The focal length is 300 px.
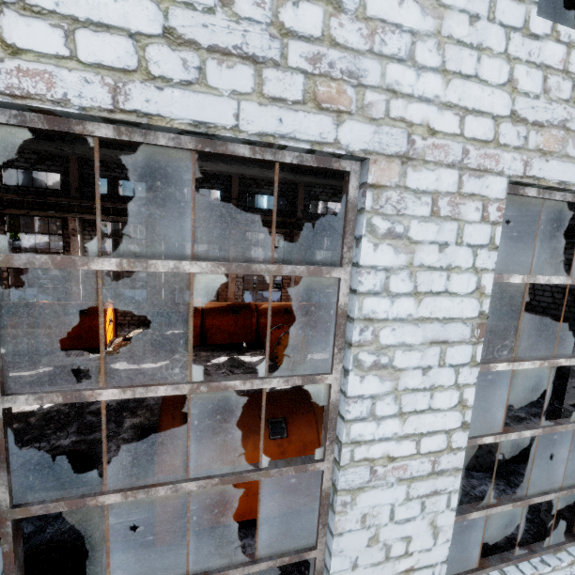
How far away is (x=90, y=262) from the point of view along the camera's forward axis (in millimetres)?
2267

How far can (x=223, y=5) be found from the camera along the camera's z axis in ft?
6.99

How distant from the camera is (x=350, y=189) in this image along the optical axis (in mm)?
2768

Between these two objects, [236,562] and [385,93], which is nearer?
[385,93]

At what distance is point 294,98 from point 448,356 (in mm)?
2896

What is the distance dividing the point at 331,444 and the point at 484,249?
8.44 ft

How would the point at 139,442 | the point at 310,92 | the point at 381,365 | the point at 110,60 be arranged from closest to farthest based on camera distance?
the point at 110,60 → the point at 310,92 → the point at 381,365 → the point at 139,442

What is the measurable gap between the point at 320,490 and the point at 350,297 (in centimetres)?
214

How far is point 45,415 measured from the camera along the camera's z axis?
938cm

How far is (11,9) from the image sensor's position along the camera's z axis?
1.82 metres

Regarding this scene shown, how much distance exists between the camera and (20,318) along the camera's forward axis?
13.8 m

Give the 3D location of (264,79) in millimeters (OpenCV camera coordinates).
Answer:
(-175, -1576, 2280)

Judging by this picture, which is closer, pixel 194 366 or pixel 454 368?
pixel 454 368

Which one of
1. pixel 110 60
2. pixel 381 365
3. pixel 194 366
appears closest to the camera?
pixel 110 60

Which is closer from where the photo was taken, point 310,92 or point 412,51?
point 310,92

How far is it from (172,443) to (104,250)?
36342 millimetres

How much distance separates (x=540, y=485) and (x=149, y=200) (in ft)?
69.6

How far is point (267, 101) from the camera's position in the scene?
231 cm

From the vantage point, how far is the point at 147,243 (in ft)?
61.8

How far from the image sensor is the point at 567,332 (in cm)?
1344

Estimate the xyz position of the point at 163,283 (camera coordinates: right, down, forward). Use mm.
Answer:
(-7992, -271, 19338)

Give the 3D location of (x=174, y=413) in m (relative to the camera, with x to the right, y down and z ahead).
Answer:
(-2.25, 2.51, 5.93)

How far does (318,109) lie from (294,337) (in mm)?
11879
